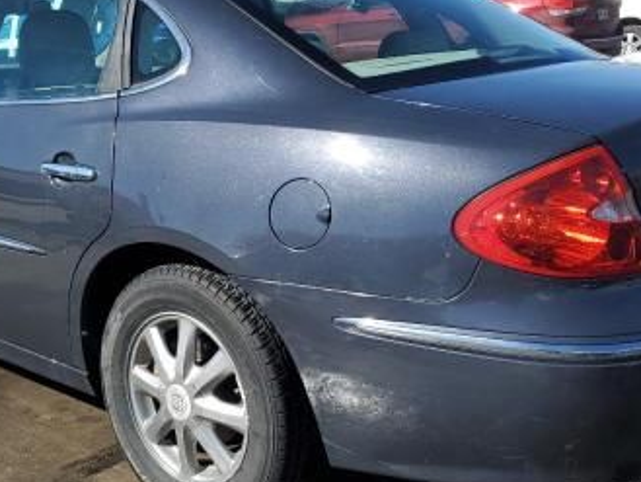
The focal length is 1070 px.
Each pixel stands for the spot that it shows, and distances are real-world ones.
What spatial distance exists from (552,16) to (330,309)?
1165 centimetres

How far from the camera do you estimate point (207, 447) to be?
2933 mm

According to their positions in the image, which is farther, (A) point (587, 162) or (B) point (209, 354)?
(B) point (209, 354)

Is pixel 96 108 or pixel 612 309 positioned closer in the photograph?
pixel 612 309

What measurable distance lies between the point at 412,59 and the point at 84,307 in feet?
3.97

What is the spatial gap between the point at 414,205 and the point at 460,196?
11 centimetres

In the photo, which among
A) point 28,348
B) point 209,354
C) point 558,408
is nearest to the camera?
point 558,408

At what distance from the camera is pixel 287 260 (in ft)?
8.51

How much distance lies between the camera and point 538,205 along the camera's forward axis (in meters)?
2.37

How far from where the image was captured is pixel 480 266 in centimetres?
238

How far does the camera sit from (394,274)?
2.45 metres

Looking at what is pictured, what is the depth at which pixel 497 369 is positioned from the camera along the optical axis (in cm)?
237

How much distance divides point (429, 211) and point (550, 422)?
0.53 metres

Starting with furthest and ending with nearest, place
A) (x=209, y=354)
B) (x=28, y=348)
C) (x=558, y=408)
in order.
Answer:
(x=28, y=348), (x=209, y=354), (x=558, y=408)

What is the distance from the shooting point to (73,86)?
326cm

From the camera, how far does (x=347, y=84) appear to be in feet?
8.90

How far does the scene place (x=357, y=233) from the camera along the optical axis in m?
2.49

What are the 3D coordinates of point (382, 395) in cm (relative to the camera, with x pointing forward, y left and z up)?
(253, -15, -36)

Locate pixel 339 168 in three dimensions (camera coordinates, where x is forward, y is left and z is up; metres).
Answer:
(2.53, -0.05, 0.17)

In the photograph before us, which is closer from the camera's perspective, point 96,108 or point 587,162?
point 587,162

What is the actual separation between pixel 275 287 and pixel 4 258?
1.17 metres

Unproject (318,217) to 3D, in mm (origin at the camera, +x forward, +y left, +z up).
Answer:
(2546, 5, 56)

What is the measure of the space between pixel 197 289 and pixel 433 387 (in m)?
0.70
